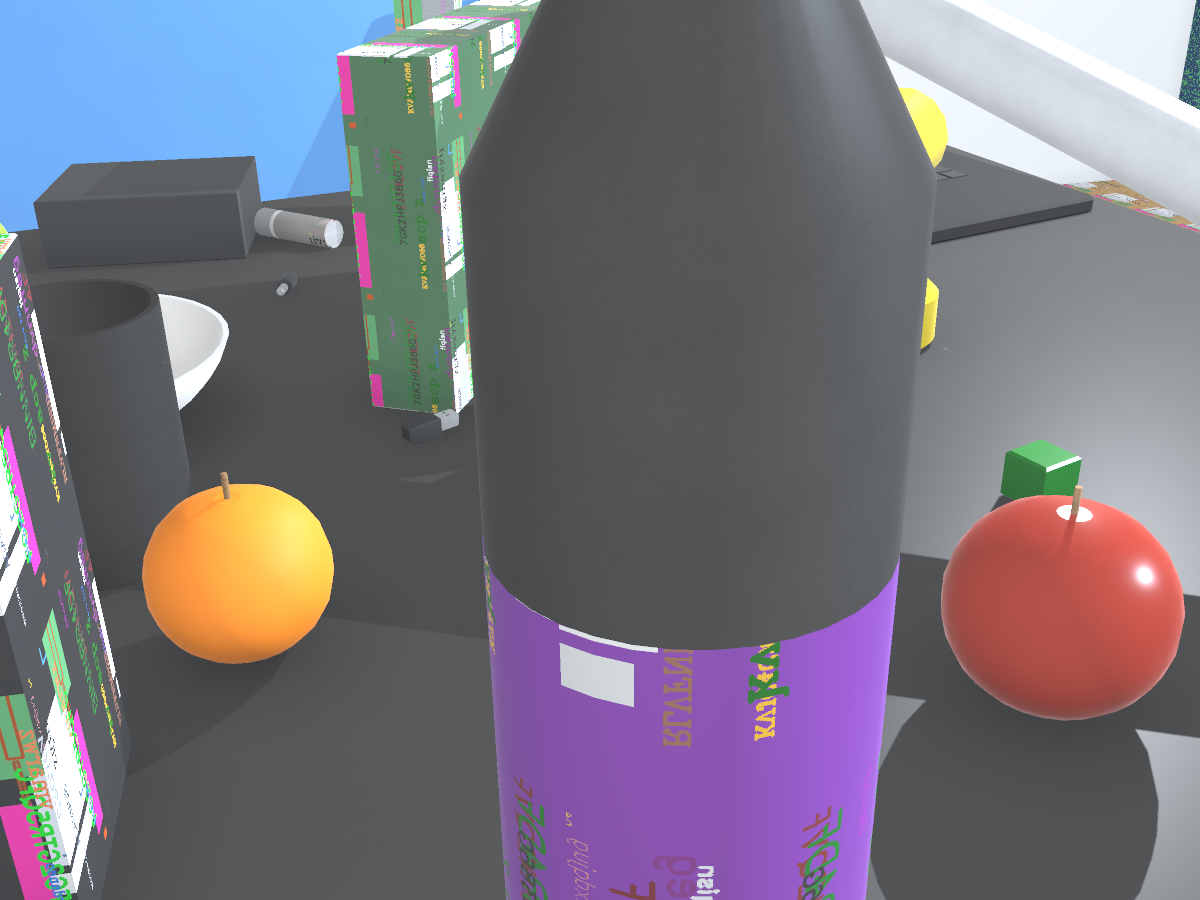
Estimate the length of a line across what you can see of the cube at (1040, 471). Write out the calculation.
Actual span ~ 3.3 cm
Endpoints: (1004, 466), (1078, 477)
Apparent span = sqrt((1078 - 1004)**2 + (477 - 466)**2) = 75 px
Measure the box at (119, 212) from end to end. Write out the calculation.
Actual span ~ 16.3 cm
Endpoints: (36, 217), (261, 205)
Apparent span = sqrt((261 - 36)**2 + (217 - 205)**2) = 225 px
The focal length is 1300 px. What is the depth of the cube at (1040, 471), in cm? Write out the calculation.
Depth = focal length * actual span / apparent span = 1300 * 3.3 / 75 = 57.2 cm
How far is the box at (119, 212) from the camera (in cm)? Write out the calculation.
Depth = focal length * actual span / apparent span = 1300 * 16.3 / 225 = 94.2 cm
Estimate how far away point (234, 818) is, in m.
0.424
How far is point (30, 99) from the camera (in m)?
1.028
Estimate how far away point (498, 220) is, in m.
0.221
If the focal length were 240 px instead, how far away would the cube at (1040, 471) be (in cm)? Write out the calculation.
Depth = focal length * actual span / apparent span = 240 * 3.3 / 75 = 10.6 cm
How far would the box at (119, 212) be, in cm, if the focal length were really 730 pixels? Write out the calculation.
Depth = focal length * actual span / apparent span = 730 * 16.3 / 225 = 52.9 cm
